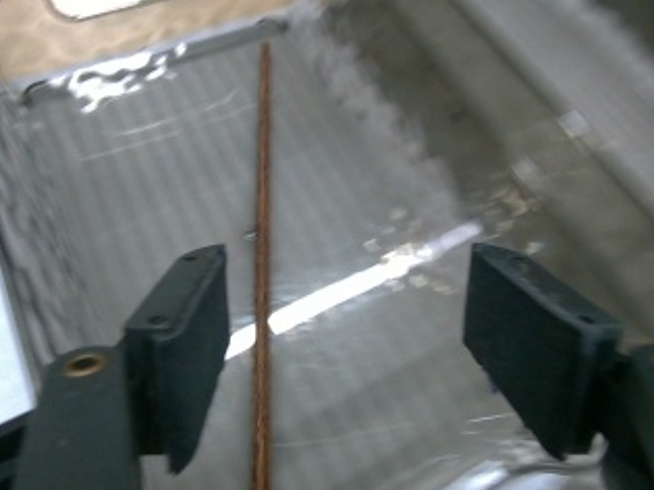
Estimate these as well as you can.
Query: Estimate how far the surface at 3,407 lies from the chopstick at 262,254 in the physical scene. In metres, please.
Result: Looks like 0.117 m.
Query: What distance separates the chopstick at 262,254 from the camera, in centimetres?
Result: Close to 20.4 cm.
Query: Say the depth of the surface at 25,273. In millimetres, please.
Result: It's about 125 mm away.
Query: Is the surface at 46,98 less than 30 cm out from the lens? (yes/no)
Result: Yes.
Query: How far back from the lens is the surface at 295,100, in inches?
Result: It's roughly 9.6 in from the lens.
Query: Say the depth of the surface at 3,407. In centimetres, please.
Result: It's 16.6 cm away.
